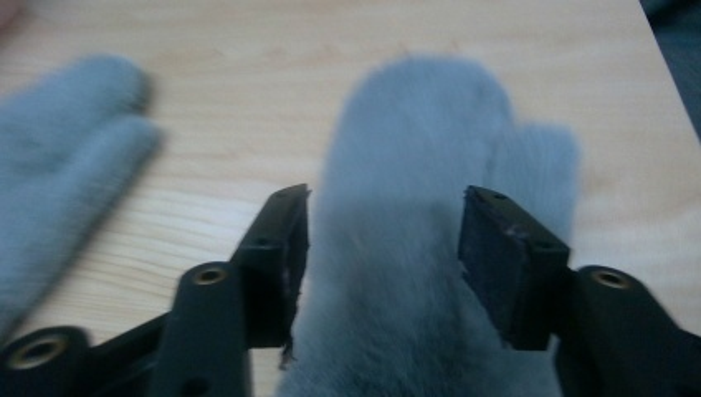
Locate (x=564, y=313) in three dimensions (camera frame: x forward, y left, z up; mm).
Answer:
(68, -41, -22)

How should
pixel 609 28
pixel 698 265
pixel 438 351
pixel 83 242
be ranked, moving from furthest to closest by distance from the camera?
pixel 609 28 > pixel 83 242 > pixel 698 265 > pixel 438 351

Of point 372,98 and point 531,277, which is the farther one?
point 372,98

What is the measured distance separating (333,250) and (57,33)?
35.5 cm

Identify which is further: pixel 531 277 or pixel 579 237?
pixel 579 237

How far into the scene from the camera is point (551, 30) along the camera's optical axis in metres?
0.222

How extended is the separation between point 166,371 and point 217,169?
0.547 feet

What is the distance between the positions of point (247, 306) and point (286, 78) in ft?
0.632

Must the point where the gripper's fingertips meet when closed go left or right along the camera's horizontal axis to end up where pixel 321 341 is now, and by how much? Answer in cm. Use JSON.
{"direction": "left", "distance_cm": 1.9}

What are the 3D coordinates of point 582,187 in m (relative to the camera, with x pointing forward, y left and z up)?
(0.161, -0.105, 0.005)

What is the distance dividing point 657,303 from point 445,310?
0.235 ft

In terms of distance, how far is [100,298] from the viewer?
0.168m

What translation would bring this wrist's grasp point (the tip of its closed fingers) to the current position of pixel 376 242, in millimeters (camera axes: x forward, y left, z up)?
(44, -3, -13)

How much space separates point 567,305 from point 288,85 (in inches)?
8.13

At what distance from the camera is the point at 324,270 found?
15.3 centimetres

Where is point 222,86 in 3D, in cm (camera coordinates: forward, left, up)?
(24.2, 8.6, 7.5)

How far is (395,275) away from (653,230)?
0.354 ft

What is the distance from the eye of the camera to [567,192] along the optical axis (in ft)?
0.508

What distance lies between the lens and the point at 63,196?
17.9 centimetres

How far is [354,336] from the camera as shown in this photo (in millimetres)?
126

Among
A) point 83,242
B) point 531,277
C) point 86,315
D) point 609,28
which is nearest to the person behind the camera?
point 531,277

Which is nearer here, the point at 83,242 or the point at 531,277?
the point at 531,277

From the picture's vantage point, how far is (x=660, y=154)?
164 millimetres

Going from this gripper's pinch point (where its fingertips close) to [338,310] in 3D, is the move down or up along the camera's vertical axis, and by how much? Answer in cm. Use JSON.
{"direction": "down", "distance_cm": 3.6}

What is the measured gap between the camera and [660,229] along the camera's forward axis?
0.479 feet

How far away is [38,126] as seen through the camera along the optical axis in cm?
20.0

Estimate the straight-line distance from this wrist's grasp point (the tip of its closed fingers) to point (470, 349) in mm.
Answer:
51
